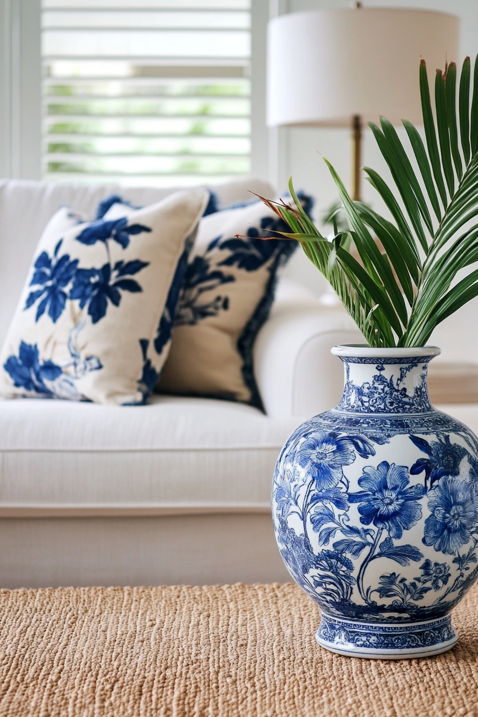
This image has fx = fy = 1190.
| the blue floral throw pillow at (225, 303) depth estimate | 2.7 metres |
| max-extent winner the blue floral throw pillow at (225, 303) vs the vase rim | the blue floral throw pillow |
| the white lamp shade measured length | 0.5 metres |
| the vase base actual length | 0.2 metres |
